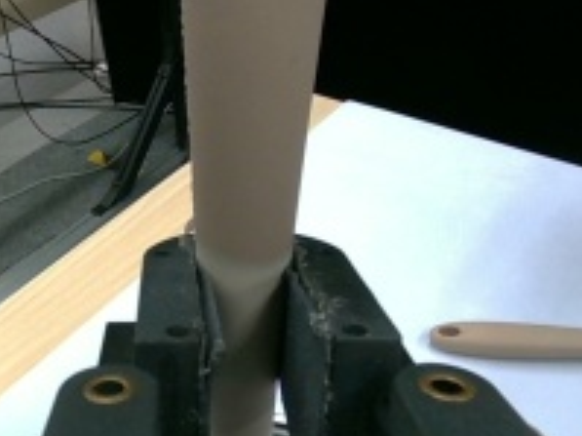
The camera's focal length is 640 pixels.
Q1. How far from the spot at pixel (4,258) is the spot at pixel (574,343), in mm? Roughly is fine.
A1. 1349

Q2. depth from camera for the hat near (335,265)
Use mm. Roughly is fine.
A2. Hat not visible.

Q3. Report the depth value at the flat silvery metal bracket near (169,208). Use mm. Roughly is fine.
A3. Flat silvery metal bracket not visible.

